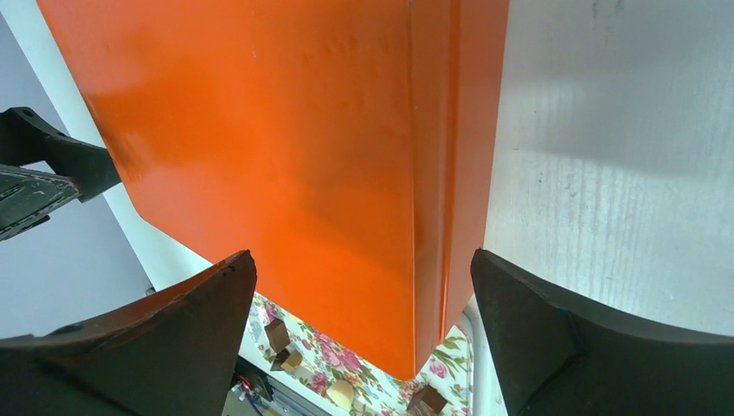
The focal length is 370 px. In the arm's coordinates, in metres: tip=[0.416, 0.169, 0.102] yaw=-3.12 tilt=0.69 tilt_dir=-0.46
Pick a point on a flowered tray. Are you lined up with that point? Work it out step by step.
Flowered tray: pixel (383, 393)
Spot straight below the gripper: (378, 243)
Error right in the image ≈ -0.043 m
Error up in the image ≈ -0.257 m
Image right, in the arm's axes = (cos(yaw), sin(yaw)) = (cos(-3.12), sin(-3.12)) = (-1.000, -0.022)
Image up, in the arm's axes = (-sin(yaw), cos(yaw)) = (0.022, -1.000)
Move = error right × image right + error up × image up = -0.043 × (-1.000, -0.022) + (-0.257) × (0.022, -1.000) = (0.037, 0.258) m
Goal = tip + move = (0.416, 0.169) + (0.037, 0.258) = (0.453, 0.427) m
Distance to move = √(0.037² + 0.258²) = 0.261 m
Lined up (within 0.02 m)? 0.261 ≥ 0.02, so no
